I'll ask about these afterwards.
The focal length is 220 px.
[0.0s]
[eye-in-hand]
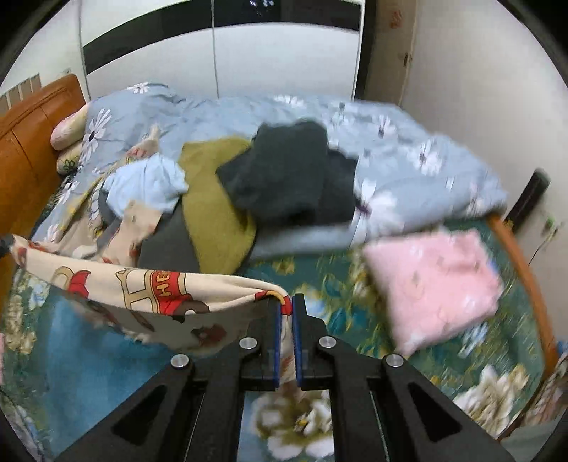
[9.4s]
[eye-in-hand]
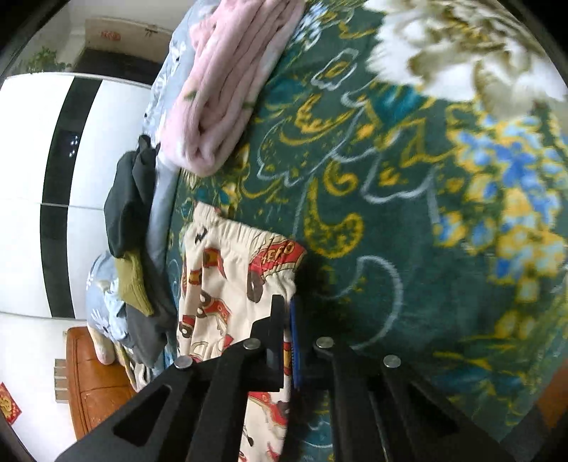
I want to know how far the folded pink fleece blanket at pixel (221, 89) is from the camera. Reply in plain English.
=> The folded pink fleece blanket at pixel (221, 89) has a depth from the camera of 0.19 m.
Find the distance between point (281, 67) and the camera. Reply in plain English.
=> The distance between the camera and point (281, 67) comes out to 0.20 m.
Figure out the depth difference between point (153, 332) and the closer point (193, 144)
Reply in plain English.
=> In this image, point (153, 332) is behind point (193, 144) by roughly 0.17 m.
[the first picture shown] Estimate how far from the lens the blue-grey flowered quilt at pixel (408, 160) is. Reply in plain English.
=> The distance from the camera to the blue-grey flowered quilt at pixel (408, 160) is 0.61 m.
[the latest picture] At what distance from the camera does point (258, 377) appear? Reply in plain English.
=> Point (258, 377) has a depth from the camera of 0.07 m.
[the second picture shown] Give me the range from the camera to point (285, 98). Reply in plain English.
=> Point (285, 98) sits 0.19 m from the camera.
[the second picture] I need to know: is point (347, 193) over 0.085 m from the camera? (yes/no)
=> yes
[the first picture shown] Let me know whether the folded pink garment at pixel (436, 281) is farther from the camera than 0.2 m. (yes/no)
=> yes
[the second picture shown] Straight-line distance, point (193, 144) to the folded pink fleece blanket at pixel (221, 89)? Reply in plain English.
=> The folded pink fleece blanket at pixel (221, 89) lies at a distance from point (193, 144) of about 0.07 m.
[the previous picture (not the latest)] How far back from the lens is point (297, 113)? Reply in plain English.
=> Relative to the camera, point (297, 113) sits at a depth of 0.86 m.
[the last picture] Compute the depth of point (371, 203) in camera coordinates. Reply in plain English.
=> Point (371, 203) lies at roughly 0.13 m from the camera.
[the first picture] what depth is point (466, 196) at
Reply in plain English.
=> Seen from the camera, point (466, 196) lies at a depth of 0.48 m.
